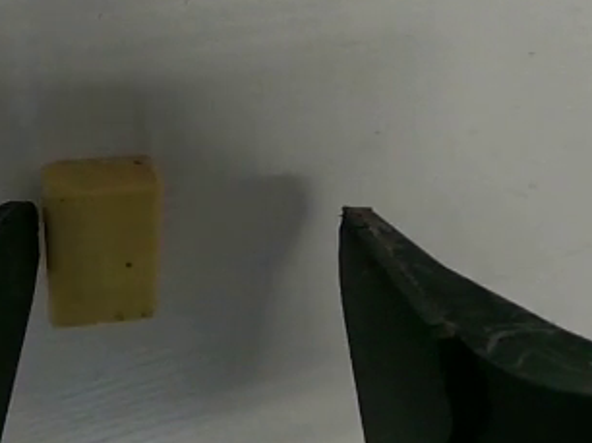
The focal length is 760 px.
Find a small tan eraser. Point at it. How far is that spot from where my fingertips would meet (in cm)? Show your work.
Where the fingertips would meet: pixel (184, 222), depth ~ 14.9 cm
Small tan eraser: pixel (103, 238), depth ~ 14.7 cm
Ahead = object depth - fingertip depth = 14.7 - 14.9 = -0.2 cm
Right of the fingertips ~ -1.6 cm
Down from the fingertips ~ 0.3 cm
Straight-line distance = sqrt(ahead**2 + right**2 + down**2) = sqrt((-0.2)**2 + (-1.6)**2 + 0.3**2) = 1.6 cm
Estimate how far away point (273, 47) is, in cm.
14.9
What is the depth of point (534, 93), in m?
0.169
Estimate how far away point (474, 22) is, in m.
0.157
